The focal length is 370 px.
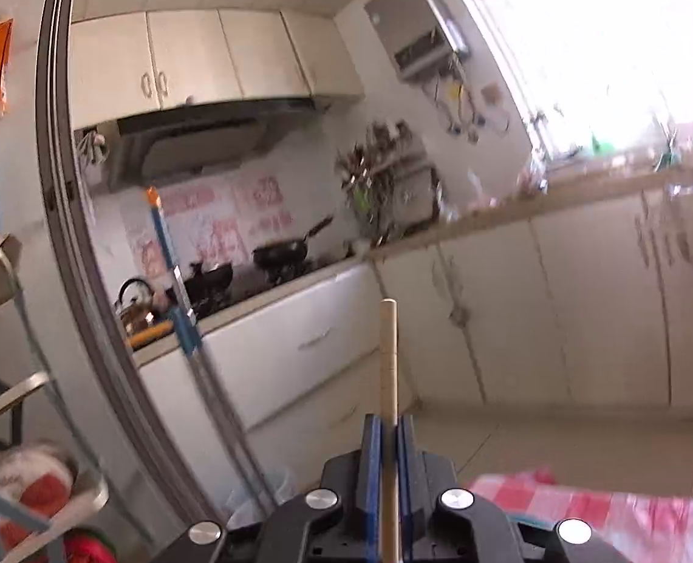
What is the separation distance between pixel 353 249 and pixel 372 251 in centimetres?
48.6

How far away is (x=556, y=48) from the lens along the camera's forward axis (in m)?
1.214

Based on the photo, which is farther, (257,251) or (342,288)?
(257,251)

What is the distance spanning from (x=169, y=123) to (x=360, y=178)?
106.6cm

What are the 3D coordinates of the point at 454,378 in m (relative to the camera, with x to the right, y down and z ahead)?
(0.439, 0.392, 1.453)

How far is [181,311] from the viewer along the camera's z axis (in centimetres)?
61.5

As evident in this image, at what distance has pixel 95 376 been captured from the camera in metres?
0.413

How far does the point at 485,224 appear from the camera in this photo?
115.3 centimetres

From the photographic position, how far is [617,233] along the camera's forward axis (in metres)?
0.833

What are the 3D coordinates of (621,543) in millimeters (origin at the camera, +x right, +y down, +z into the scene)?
(293, 276, 245)

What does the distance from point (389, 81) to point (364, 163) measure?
0.488 meters

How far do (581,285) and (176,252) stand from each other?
1.650 meters

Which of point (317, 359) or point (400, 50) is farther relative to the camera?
point (400, 50)

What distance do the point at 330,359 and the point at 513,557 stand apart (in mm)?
1348

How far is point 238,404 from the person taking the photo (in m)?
1.123

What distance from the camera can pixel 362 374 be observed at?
1.484 meters

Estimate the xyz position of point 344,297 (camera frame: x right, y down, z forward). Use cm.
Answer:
(-0.7, 6.1, 145.5)

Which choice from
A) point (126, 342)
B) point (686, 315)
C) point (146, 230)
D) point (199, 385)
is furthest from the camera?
point (146, 230)

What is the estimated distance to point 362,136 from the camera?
2.017 m

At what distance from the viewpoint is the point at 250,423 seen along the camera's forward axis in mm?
1135

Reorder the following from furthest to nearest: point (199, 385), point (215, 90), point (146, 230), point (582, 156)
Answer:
point (146, 230) → point (215, 90) → point (582, 156) → point (199, 385)

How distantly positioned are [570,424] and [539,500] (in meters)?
0.901

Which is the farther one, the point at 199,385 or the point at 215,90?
the point at 215,90
